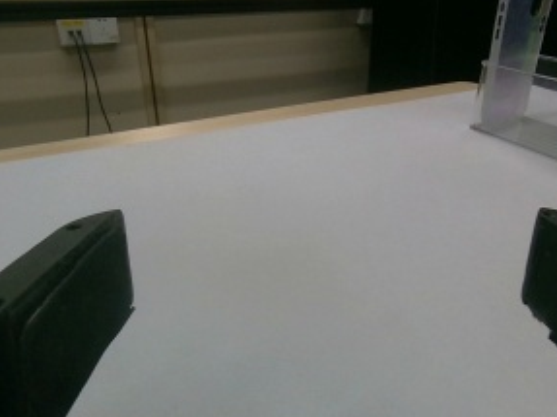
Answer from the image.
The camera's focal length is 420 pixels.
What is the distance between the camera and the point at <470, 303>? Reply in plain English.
From the viewpoint of this photo, the point at <470, 303> is 23.1 cm away.
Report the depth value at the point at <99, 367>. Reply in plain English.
The picture puts the point at <99, 367> at a depth of 19.3 cm.
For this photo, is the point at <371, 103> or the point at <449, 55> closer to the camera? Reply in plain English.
Of the point at <371, 103> and the point at <449, 55>, the one in front from the camera's view is the point at <371, 103>.
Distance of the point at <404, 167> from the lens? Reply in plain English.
Relative to the camera, the point at <404, 167> sits at a depth of 38.0 cm.
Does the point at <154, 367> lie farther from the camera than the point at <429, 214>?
No
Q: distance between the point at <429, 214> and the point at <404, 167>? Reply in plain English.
Straight-line distance, the point at <429, 214> to the point at <404, 167>: 8.1 cm.
